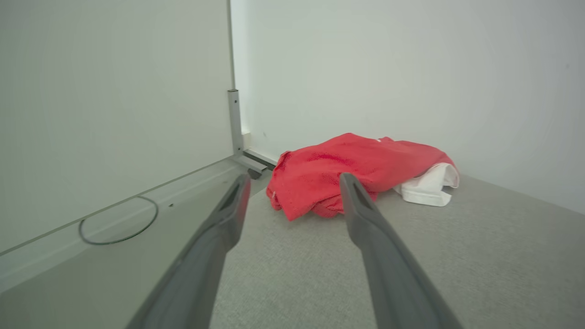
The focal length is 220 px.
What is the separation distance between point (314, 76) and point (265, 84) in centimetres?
23.9

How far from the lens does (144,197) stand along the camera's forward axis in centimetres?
84.6

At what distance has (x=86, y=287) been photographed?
586mm

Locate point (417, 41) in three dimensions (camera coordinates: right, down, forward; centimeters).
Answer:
(33.2, -30.7, 58.5)

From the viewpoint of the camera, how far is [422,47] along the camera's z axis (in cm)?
58.3

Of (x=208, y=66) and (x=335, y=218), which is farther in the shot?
(x=208, y=66)

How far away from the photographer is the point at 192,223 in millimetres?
826

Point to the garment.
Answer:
(348, 169)

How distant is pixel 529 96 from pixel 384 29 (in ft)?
1.262

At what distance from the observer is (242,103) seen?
105.9cm

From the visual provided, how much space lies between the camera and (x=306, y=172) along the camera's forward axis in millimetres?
333

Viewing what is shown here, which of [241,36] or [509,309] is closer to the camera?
[509,309]

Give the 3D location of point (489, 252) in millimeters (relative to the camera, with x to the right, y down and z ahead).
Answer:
(254, 123, 279)

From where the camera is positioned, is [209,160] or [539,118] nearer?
[539,118]

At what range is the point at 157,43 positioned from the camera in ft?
2.227

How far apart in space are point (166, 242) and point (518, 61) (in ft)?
3.602

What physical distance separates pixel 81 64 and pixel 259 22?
0.592m

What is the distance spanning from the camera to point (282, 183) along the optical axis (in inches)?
13.14
